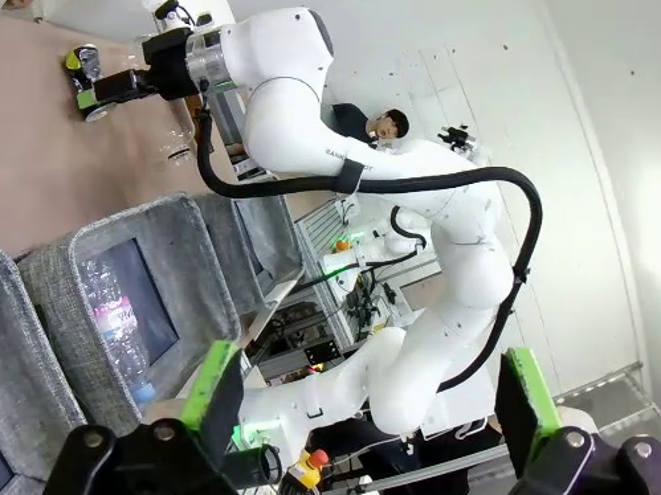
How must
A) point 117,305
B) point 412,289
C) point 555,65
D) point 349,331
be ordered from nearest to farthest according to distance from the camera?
point 117,305 → point 349,331 → point 412,289 → point 555,65

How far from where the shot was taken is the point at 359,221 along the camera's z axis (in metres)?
3.03

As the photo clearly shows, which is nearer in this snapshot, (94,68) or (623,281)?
(94,68)

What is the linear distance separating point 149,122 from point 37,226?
1.220 feet

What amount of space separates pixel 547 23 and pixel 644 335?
98.58 inches

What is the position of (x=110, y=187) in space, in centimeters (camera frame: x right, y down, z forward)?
(-31.0, -8.4, 62.6)

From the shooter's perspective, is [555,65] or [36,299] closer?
[36,299]

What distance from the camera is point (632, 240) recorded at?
9.748 ft

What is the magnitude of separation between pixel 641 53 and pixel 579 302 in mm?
1995

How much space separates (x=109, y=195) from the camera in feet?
2.04

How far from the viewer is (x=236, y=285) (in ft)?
2.59

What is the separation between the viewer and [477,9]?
3084 mm

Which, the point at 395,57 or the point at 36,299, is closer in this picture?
the point at 36,299

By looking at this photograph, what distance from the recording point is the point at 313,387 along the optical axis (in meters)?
0.98

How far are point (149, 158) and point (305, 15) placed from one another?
0.36m

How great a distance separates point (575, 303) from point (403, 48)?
233.4 cm

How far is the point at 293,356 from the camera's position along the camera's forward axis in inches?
84.62

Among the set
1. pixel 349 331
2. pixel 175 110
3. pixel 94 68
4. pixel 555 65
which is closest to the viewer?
pixel 94 68

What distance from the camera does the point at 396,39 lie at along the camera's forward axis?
3.23m

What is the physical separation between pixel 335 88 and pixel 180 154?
2761 mm

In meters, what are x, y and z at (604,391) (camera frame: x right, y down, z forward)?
(2.335, 1.242, 3.522)

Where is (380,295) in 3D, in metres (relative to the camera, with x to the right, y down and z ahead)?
(0.278, 0.268, 2.640)

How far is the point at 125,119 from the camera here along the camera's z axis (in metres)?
0.71
